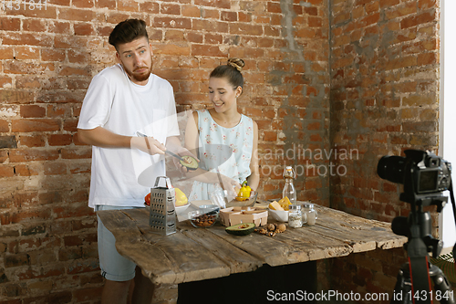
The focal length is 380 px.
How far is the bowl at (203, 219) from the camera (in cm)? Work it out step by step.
Edges: (188, 215), (218, 215)
Actual size: about 13.9 cm
Size in pixels = 218 - 188 = 30 px
Distance = focal length * actual size / size in pixels = 380 * 13.9 / 30 = 176.1 cm
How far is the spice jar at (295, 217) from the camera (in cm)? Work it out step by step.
Edges: (295, 204), (295, 228)
Actual size: about 10.9 cm
Size in pixels = 228 - 204 = 24 px
Distance = focal length * actual size / size in pixels = 380 * 10.9 / 24 = 172.6 cm
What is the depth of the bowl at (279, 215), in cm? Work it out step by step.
Edges: (268, 214), (288, 216)
Actual size: about 9.4 cm
Size in pixels = sqrt((288 - 268)^2 + (216 - 214)^2) = 20 px
Distance = focal length * actual size / size in pixels = 380 * 9.4 / 20 = 178.6 cm
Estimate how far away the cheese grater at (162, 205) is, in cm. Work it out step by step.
Edges: (162, 176), (162, 234)
Actual size: about 25.7 cm
Size in pixels = 234 - 176 = 58 px
Distance = focal length * actual size / size in pixels = 380 * 25.7 / 58 = 168.4 cm
